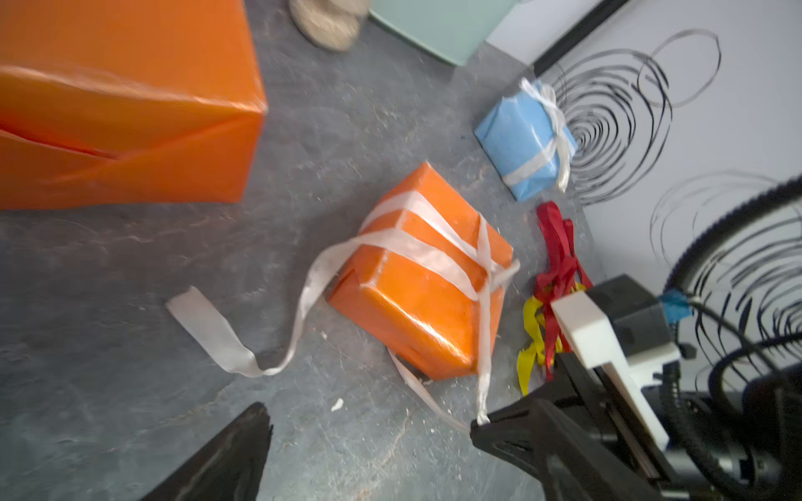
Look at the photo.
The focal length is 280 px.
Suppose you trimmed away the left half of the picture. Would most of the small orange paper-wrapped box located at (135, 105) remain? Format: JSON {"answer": "no"}
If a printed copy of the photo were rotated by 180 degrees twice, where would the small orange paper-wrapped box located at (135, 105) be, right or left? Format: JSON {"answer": "left"}
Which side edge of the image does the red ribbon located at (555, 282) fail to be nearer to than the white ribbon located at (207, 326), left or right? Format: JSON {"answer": "left"}
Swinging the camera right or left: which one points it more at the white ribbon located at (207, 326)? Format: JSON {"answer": "left"}
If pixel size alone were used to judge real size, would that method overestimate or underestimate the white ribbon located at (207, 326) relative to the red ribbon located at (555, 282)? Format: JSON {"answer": "overestimate"}
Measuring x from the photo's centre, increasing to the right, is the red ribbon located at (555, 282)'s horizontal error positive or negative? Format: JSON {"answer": "positive"}
